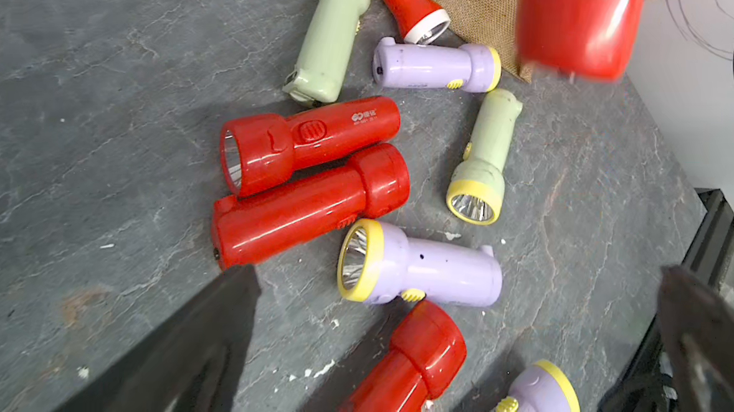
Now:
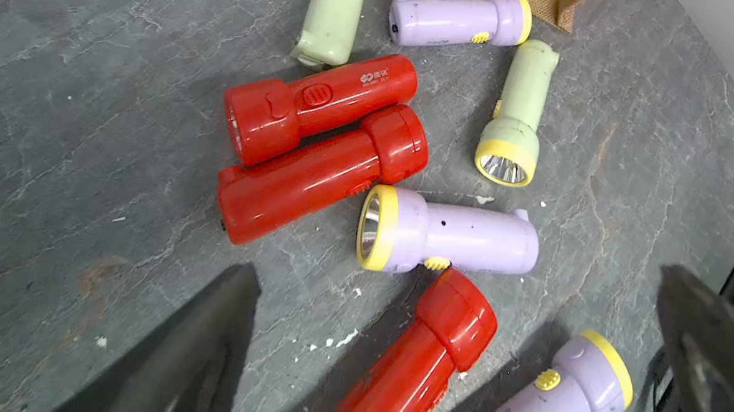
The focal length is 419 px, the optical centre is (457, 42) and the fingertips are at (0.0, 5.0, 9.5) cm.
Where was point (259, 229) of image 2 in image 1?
[249, 258]
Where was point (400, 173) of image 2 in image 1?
[384, 208]
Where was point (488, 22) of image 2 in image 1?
[463, 70]
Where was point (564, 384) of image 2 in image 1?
[522, 409]
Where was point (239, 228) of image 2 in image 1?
[232, 257]
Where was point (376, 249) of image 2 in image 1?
[362, 279]
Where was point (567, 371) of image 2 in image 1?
[524, 398]
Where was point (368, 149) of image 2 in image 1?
[356, 184]
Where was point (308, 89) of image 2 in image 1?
[304, 125]
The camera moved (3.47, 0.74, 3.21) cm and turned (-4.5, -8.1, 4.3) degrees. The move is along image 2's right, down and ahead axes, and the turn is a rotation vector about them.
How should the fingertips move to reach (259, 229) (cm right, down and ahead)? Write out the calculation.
Match in image 1: (249, 258)
Lens distortion: small
Corrected for the turn = (249, 258) rotated by (4.5, 8.1, -4.3) degrees = (338, 219)
Shift in x = 338 − 259 = 79 px
Pixels from centre = 338 − 457 = -119 px
Depth = (focal length × move right − pixels from centre × move ahead) / shift = (419 × 3.47 − (-119) × 3.21) / 79 = (1453.93 − (-381.99)) / 79 = 1835.92 / 79 = 23.2 cm
Right of the camera ≈ -11.0 cm
Down from the camera ≈ 9.7 cm
From the fingertips = (right, down, depth) − fingertips = (-11.0, 9.7, 23.2) − (0.0, 5.0, 9.5) = (-11.0, 4.7, 13.7) cm
Is that point where the fingertips would close? no
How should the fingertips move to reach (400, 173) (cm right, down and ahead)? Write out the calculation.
Match in image 1: (384, 208)
Lens distortion: small
Corrected for the turn = (384, 208) rotated by (4.5, 8.1, -4.3) degrees = (456, 172)
Shift in x = 456 − 400 = 56 px
Pixels from centre = 456 − 457 = -1 px
Depth = (focal length × move right − pixels from centre × move ahead) / shift = (419 × 3.47 − (-1) × 3.21) / 56 = (1453.93 − (-3.21)) / 56 = 1457.14 / 56 = 26.0 cm
Right of the camera ≈ -3.5 cm
Down from the camera ≈ 7.6 cm
From the fingertips = (right, down, depth) − fingertips = (-3.5, 7.6, 26.0) − (0.0, 5.0, 9.5) = (-3.5, 2.6, 16.5) cm
Is that point where the fingertips would close? no
